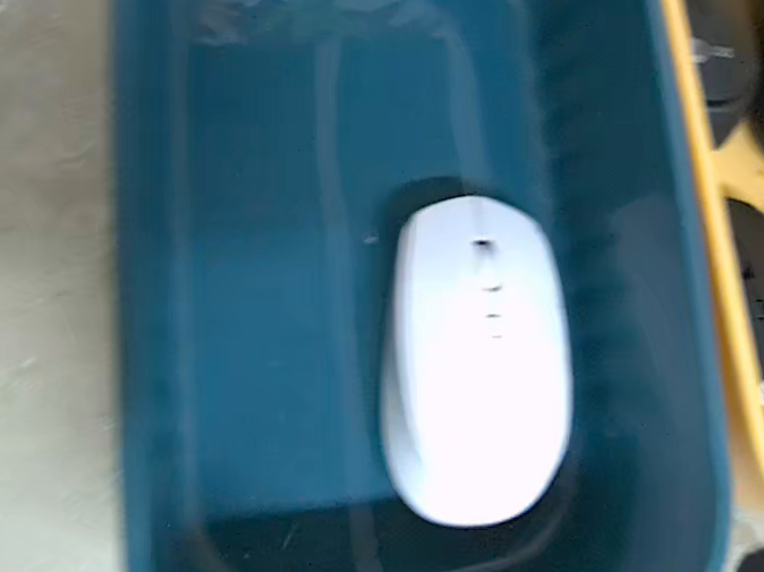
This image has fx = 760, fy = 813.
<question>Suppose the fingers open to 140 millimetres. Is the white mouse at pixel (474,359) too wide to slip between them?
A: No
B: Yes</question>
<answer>A</answer>
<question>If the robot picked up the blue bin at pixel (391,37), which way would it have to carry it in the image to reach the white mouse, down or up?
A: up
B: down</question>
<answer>B</answer>
